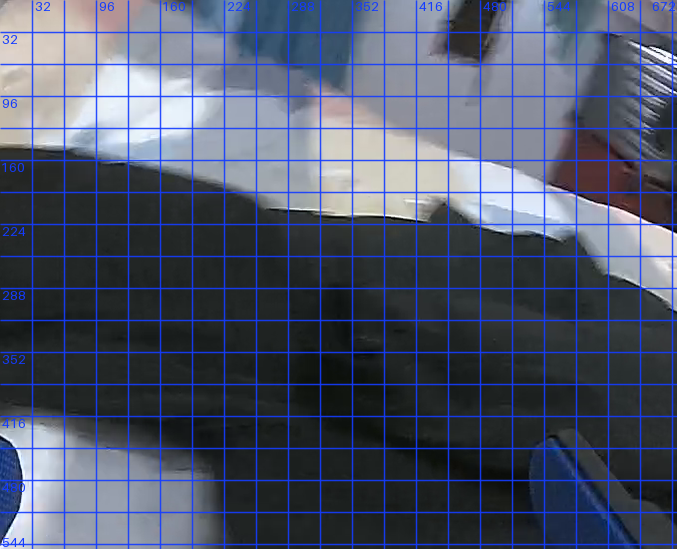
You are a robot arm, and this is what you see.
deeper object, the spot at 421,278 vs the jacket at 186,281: spot at 421,278
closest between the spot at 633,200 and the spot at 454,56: spot at 454,56
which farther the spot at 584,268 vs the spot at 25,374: spot at 584,268
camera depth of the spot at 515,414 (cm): 35.9
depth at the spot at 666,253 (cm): 95.2
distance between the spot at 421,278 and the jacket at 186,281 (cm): 22.3
